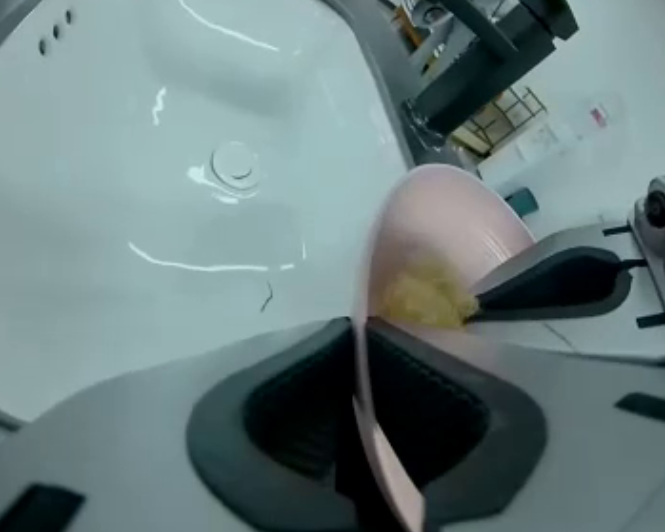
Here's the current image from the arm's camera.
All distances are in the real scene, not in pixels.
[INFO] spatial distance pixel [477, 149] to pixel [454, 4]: 266 cm
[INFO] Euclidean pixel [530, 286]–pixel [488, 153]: 283 cm
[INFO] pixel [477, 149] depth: 230 cm
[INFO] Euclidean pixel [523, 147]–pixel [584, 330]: 244 cm
